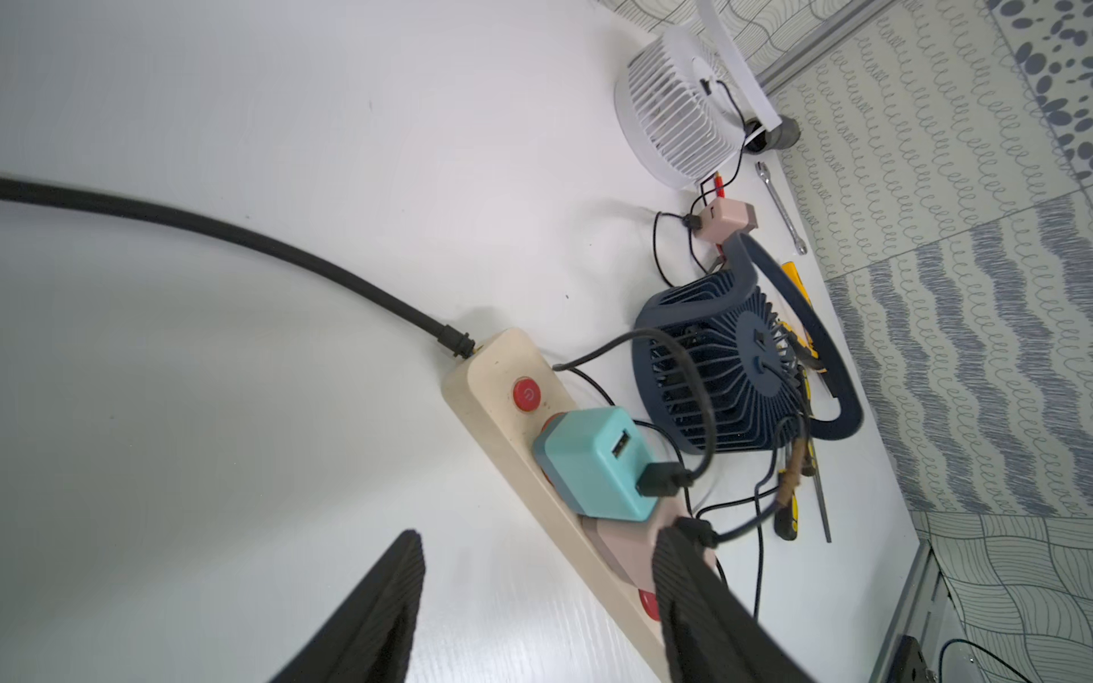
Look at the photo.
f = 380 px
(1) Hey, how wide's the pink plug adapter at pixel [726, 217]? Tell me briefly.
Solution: The pink plug adapter at pixel [726, 217]: about 5.4 cm.
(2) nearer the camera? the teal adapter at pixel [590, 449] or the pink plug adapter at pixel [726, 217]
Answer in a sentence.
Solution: The closer one is the teal adapter.
